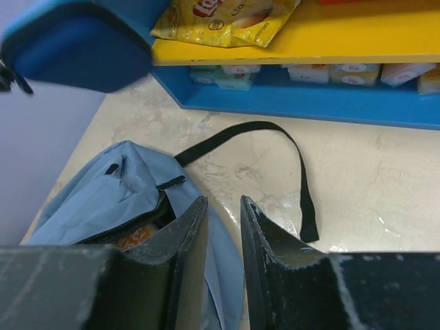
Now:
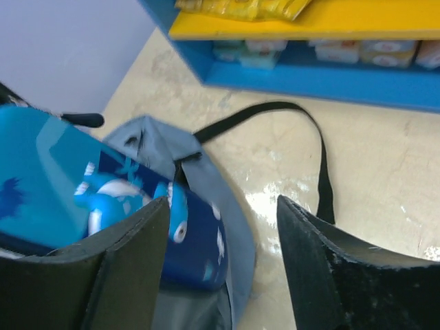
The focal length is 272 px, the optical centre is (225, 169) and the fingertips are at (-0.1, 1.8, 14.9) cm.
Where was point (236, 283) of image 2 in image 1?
[226, 306]
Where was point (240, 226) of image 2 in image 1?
[226, 247]
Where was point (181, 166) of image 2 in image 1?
[165, 191]
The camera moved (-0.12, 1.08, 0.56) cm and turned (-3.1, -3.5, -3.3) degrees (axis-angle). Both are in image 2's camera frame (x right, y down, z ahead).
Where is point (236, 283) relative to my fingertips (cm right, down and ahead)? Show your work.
In image 1: (226, 306)
Lens distortion: small
Without the rotation = (226, 306) rotated by (3.1, 3.5, 3.3) degrees = (235, 288)
Disparity in y = 288 − 283 = 5 px, too small to triangulate
Estimated depth ≈ 34.8 cm
Right of the camera ≈ 1.4 cm
Down from the camera ≈ 14.8 cm
From the fingertips = (right, down, depth) − fingertips = (1.4, 14.8, 34.8) − (-0.1, 1.8, 14.9) = (1.5, 13.0, 19.9) cm
Between the fingers? no
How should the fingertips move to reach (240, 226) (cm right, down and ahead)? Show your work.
In image 1: (226, 247)
Lens distortion: small
Without the rotation = (226, 247) rotated by (3.1, 3.5, 3.3) degrees = (238, 232)
Disparity in y = 232 − 226 = 6 px, too small to triangulate
Estimated depth ≈ 37.7 cm
Right of the camera = (x − centre x) × depth / focal length = (240 − 225) × 37.7 / 272 = 2.1 cm
Down from the camera = (y − centre y) × depth / focal length = (226 − 169) × 37.7 / 272 = 7.9 cm
From the fingertips = (right, down, depth) − fingertips = (2.1, 7.9, 37.7) − (-0.1, 1.8, 14.9) = (2.2, 6.1, 22.8) cm
Between the fingers? no
